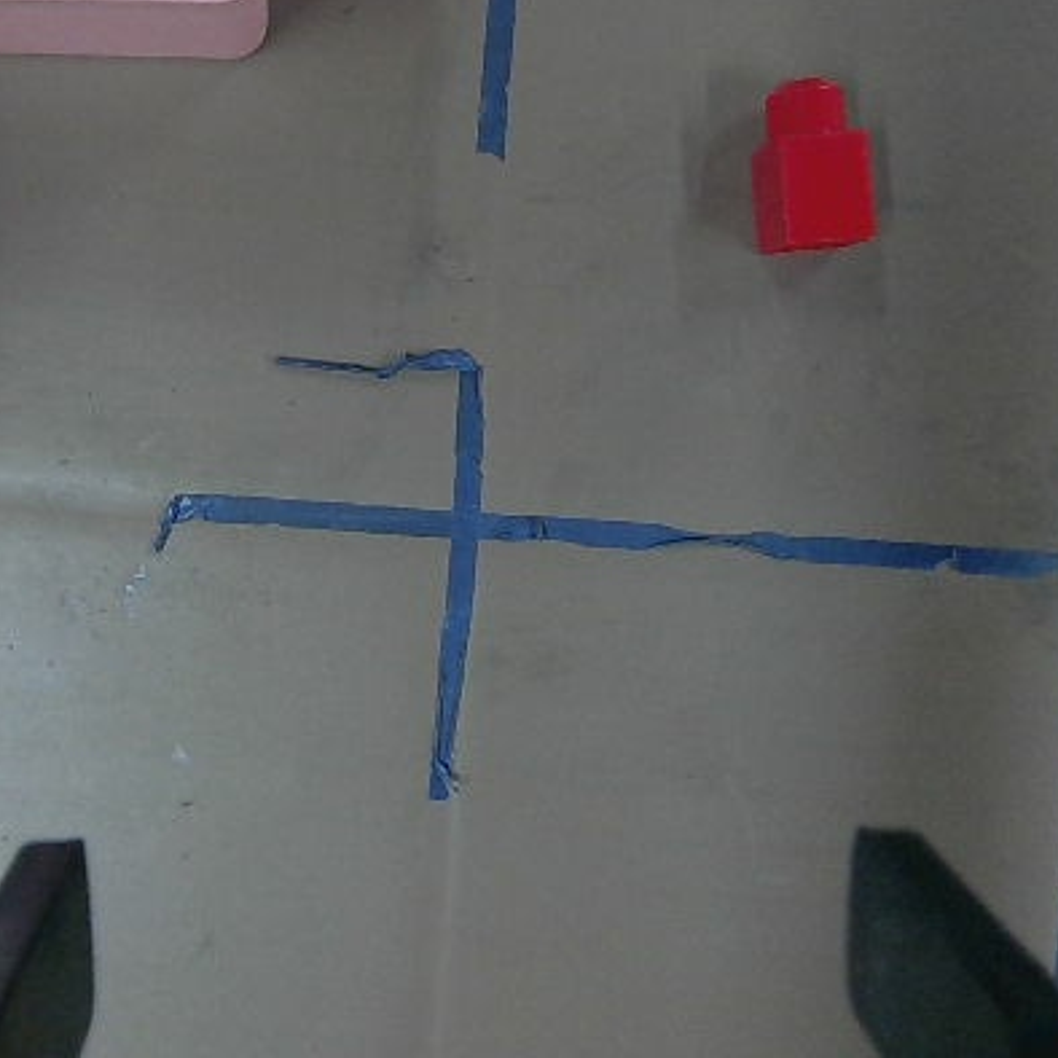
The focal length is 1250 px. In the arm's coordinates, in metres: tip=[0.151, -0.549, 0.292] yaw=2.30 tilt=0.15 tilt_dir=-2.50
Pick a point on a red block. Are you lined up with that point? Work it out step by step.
Red block: at (814, 159)
Where the gripper would land: (398, 600)
Offset right in the image ≈ 0.144 m
Offset up in the image ≈ 0.149 m
Image right, in the arm's axes = (cos(yaw), sin(yaw)) = (cos(2.30), sin(2.30)) = (-0.666, 0.746)
Image up, in the arm's axes = (-sin(yaw), cos(yaw)) = (-0.746, -0.666)
Move = offset right × image right + offset up × image up = 0.144 × (-0.666, 0.746) + 0.149 × (-0.746, -0.666) = (-0.207, 0.008) m
Goal = tip + move = (0.151, -0.549) + (-0.207, 0.008) = (-0.056, -0.541) m
Length of the move = √((-0.207)² + 0.008²) = 0.207 m
Lined up (within 0.02 m)? 0.207 ≥ 0.02, so no
